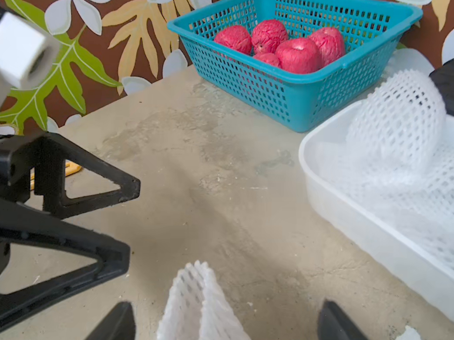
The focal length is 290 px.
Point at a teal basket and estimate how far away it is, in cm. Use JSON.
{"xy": [297, 98], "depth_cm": 36.7}
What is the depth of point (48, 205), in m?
0.231
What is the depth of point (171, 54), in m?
0.685
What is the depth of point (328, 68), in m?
0.335
